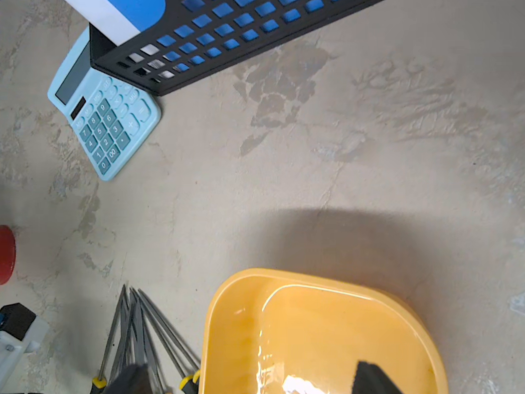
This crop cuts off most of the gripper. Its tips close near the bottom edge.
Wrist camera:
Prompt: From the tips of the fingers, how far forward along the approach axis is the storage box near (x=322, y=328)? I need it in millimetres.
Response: 143 millimeters

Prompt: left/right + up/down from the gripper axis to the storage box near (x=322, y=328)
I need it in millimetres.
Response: 58 millimeters right; 132 millimeters down

